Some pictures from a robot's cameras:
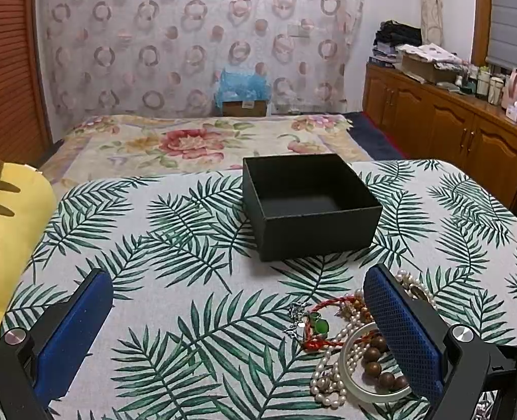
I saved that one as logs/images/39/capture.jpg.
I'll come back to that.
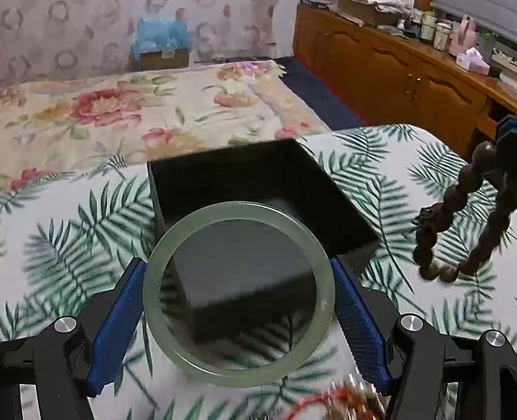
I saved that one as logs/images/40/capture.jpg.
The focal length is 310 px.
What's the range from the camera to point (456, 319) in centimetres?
21.3
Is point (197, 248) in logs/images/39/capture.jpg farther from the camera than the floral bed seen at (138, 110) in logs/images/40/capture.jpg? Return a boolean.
false
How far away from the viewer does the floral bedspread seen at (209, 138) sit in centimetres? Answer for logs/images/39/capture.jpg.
128.5
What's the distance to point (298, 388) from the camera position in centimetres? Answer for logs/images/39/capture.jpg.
20.6
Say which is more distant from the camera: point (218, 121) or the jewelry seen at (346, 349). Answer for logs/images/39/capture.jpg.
point (218, 121)
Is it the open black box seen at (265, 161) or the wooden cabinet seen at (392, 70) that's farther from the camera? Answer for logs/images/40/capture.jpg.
wooden cabinet
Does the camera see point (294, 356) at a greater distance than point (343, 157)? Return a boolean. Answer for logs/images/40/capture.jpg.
false
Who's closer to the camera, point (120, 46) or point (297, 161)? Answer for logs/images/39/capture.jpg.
point (297, 161)
